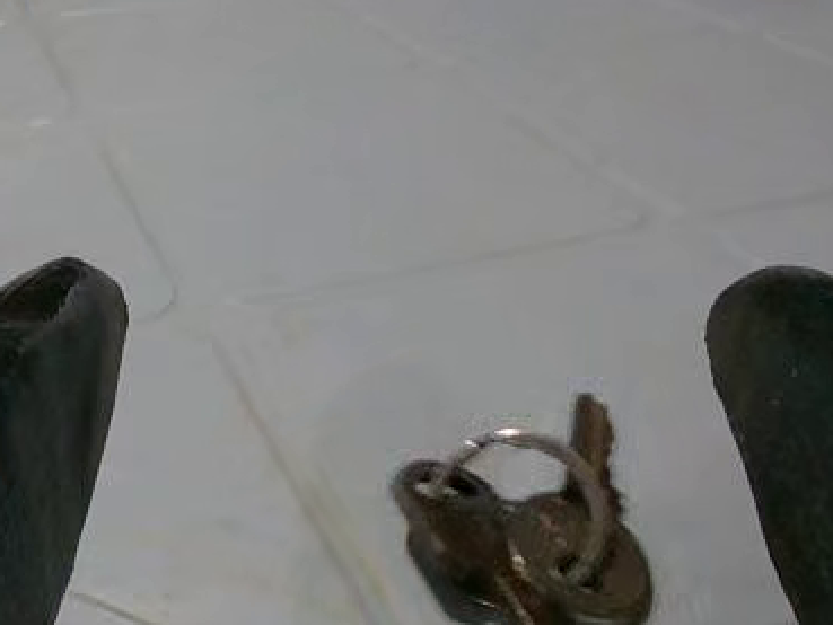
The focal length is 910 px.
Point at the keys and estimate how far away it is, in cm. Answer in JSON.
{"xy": [531, 551], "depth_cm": 13.1}
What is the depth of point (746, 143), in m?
0.247
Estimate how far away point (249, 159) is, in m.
0.250
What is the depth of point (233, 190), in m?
0.235
